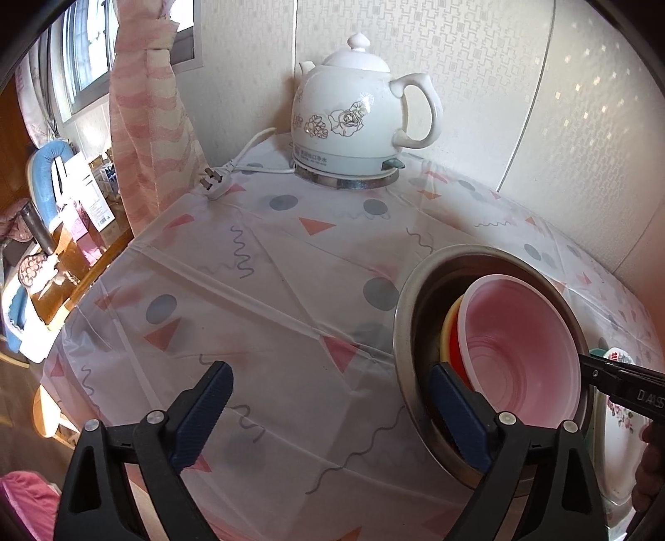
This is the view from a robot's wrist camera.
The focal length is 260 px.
[request] Tell me: the yellow bowl at pixel (449,328) or the spot at (310,243), which is nearer the camera?
[reply] The yellow bowl at pixel (449,328).
[request] The counter at pixel (257,316) or the steel basin at pixel (409,316): which one is farther away from the camera?
[reply] The counter.
[request] Estimate, in the real 3D scene, the distance from the steel basin at pixel (409,316) to the yellow bowl at pixel (449,328). I need it in cm. Roughly is fine.
[reply] About 2 cm.
[request] Which one's nearer, the white electric kettle at pixel (357,120) or the spot at (526,401)?
[reply] The spot at (526,401).
[request] The pale pink bowl at pixel (519,349) — depth in cm? Roughly is fine.
[reply] About 16 cm.
[request] How far is the pale pink bowl at pixel (519,349) located from the white electric kettle at pixel (357,120) in cm? Roughly is fine.
[reply] About 27 cm.
[request] What's the depth of the spot at (536,271) in this frame in cm? Roughly is fine.
[reply] About 16 cm.
